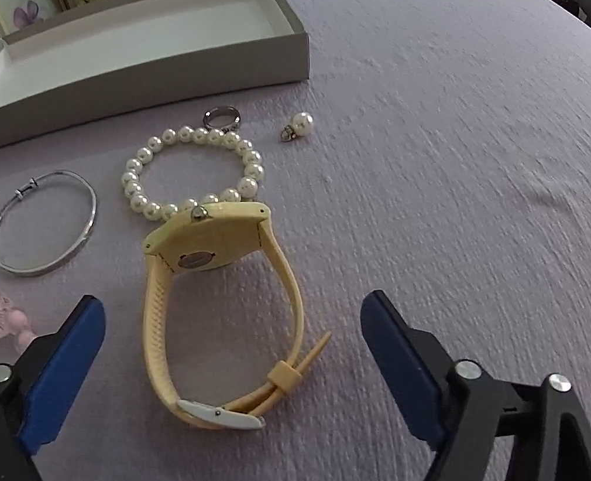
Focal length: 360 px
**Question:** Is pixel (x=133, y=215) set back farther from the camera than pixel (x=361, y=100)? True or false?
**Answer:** false

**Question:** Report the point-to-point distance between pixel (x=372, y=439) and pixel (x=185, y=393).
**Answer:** approx. 6.8 centimeters

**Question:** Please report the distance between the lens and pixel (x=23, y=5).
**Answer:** approx. 107.0 centimeters

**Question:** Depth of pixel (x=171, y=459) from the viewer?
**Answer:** approx. 10.4 centimeters

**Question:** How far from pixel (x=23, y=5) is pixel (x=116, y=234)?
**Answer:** approx. 185.3 centimeters

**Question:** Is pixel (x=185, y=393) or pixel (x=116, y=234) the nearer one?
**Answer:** pixel (x=185, y=393)

